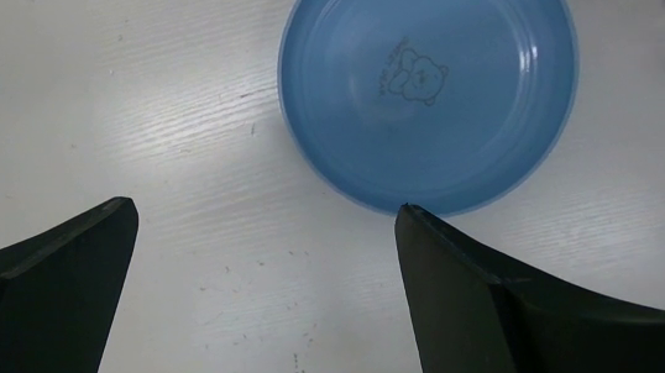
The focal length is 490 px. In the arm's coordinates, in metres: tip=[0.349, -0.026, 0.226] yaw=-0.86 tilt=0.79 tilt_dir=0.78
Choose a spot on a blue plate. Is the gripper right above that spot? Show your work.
Blue plate: at (428, 57)
Where the gripper would land: (296, 154)
Offset right in the picture ≈ 0.092 m
Offset up in the picture ≈ 0.070 m
Picture right, in the arm's axes = (cos(yaw), sin(yaw)) = (cos(-0.86), sin(-0.86)) = (0.652, -0.758)
Picture up, in the arm's axes = (-sin(yaw), cos(yaw)) = (0.758, 0.652)
Move = offset right · picture right + offset up · picture up = 0.092 · (0.652, -0.758) + 0.070 · (0.758, 0.652) = (0.113, -0.024) m
Target = tip + move = (0.349, -0.026) + (0.113, -0.024) = (0.462, -0.050) m
Length of the move = √(0.113² + (-0.024)²) = 0.116 m
Lined up (within 0.02 m)? 0.116 ≥ 0.02, so no
